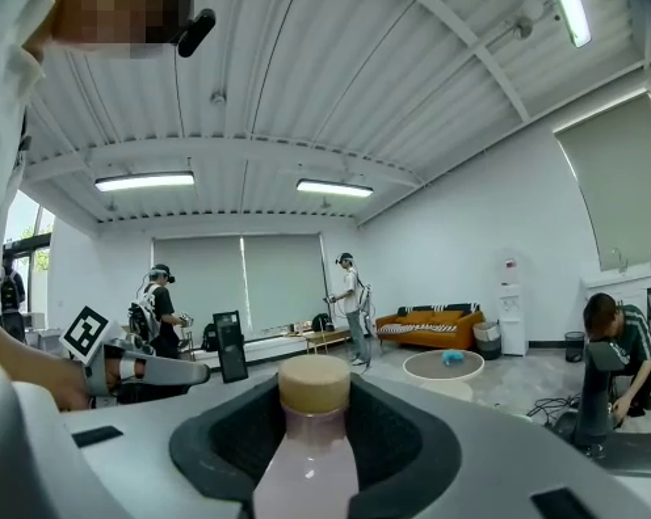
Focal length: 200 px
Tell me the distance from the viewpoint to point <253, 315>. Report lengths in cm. 368.8cm
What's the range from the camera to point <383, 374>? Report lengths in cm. 228.5cm
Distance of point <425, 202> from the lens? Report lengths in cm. 333.1cm
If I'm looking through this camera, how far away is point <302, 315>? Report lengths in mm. 4126mm
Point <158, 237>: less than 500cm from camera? yes
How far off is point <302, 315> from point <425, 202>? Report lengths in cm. 329.2cm
